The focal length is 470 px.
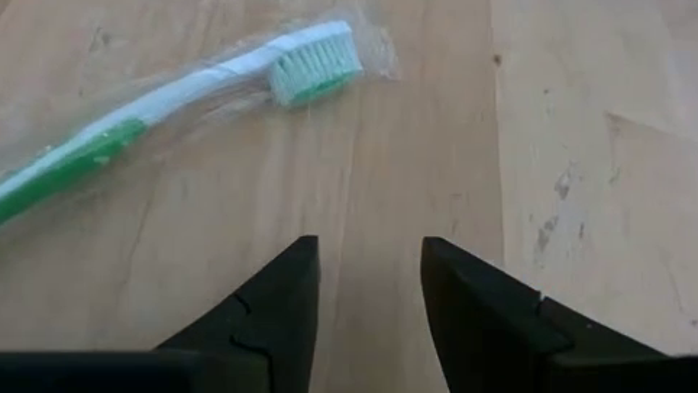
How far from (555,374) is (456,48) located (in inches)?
4.85

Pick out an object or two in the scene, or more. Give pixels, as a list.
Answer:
- clear wrapper [103,158]

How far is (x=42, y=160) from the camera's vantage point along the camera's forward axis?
9.7 cm

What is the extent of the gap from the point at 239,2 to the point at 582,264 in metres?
0.127

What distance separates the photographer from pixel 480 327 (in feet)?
0.253

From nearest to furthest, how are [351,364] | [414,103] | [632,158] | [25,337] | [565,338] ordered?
1. [565,338]
2. [25,337]
3. [351,364]
4. [414,103]
5. [632,158]

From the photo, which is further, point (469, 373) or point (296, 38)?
point (296, 38)

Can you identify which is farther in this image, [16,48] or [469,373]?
[16,48]

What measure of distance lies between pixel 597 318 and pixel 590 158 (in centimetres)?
5.3

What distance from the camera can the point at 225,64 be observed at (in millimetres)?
121

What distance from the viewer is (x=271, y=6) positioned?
0.447 feet

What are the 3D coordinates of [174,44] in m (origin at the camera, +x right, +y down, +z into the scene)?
(-0.046, -0.040, 0.120)

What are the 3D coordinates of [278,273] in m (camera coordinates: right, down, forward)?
(-0.013, 0.014, 0.084)

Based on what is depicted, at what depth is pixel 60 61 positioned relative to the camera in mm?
107

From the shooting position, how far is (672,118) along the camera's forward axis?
0.607 feet

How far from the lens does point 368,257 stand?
0.118m

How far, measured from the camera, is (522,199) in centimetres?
14.3

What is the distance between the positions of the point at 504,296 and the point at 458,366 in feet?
0.059
